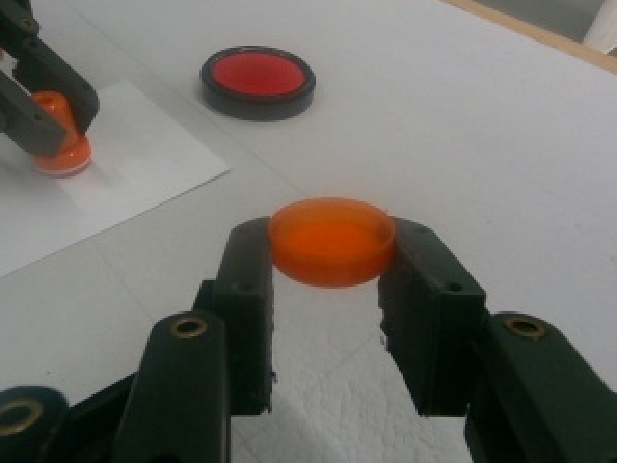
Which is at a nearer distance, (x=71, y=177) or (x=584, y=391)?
(x=584, y=391)

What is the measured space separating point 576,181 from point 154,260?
22.3 centimetres

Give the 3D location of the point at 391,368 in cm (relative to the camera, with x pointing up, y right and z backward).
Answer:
(-4.8, 2.9, -15.9)

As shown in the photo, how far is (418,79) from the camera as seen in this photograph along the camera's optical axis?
12.32 inches

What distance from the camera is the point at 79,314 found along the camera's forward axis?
0.157 m

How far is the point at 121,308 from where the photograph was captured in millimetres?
161

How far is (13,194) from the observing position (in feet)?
0.630

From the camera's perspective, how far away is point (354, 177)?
22.9cm

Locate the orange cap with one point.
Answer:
[331,239]

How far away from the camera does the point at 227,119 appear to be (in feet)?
0.824

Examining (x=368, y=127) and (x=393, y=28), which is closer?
(x=368, y=127)

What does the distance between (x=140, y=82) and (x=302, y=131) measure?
0.346 feet

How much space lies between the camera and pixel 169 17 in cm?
33.4

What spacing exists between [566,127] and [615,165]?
0.128ft

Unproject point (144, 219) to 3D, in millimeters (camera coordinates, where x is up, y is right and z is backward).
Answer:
(5, -71, -192)

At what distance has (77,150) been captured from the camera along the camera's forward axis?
19.9 centimetres

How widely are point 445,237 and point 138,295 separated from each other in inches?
5.26

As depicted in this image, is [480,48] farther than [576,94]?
Yes
